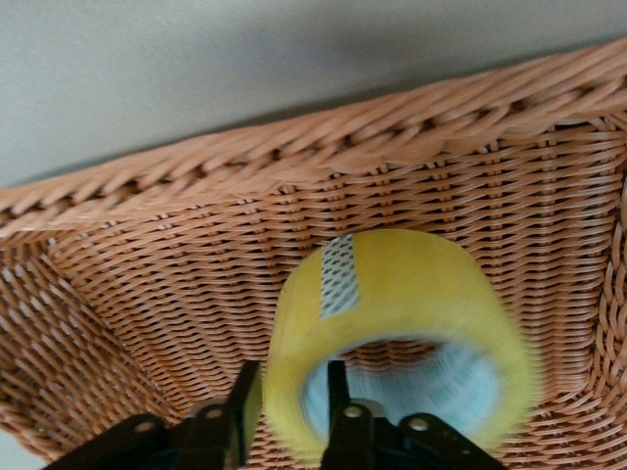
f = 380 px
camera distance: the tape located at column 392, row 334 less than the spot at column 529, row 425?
Yes
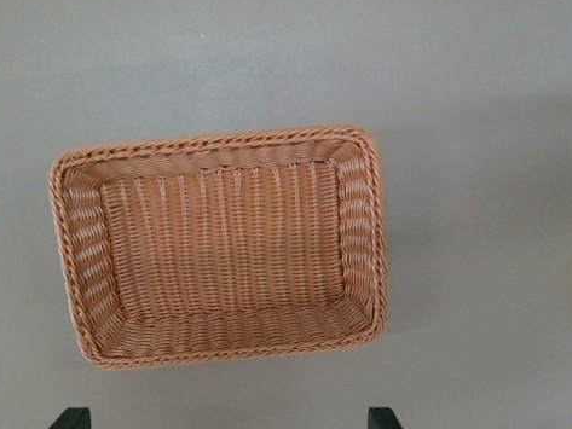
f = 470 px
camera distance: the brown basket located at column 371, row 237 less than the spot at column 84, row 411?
No
